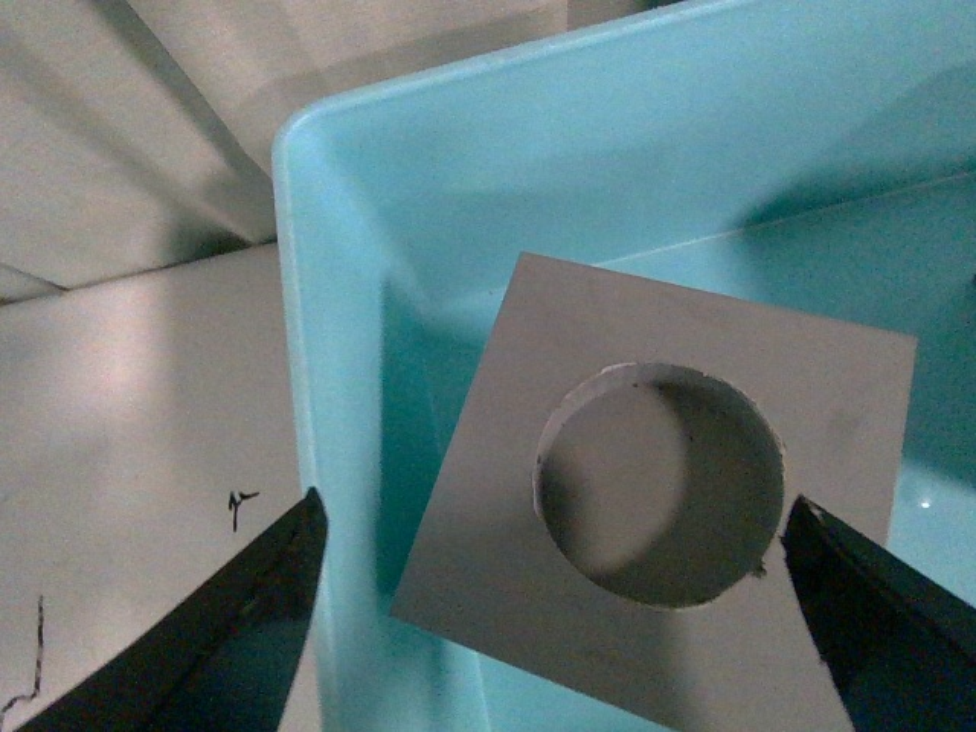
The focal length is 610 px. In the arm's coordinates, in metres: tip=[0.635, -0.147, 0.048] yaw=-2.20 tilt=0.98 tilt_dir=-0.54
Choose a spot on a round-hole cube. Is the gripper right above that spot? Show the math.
Round-hole cube: pixel (656, 505)
Going straight down, the gripper lands at: (545, 535)
Error right in the image ≈ 0.023 m
Error up in the image ≈ 0.007 m
Image right, in the arm's axes = (cos(yaw), sin(yaw)) = (cos(-2.20), sin(-2.20)) = (-0.589, -0.808)
Image up, in the arm's axes = (-sin(yaw), cos(yaw)) = (0.808, -0.589)
Move = error right × image right + error up × image up = 0.023 × (-0.589, -0.808) + 0.007 × (0.808, -0.589) = (-0.008, -0.023) m
Goal = tip + move = (0.635, -0.147) + (-0.008, -0.023) = (0.627, -0.170) m
Distance to move = √((-0.008)² + (-0.023)²) = 0.024 m
Lined up (within 0.02 m)? 0.024 ≥ 0.02, so no
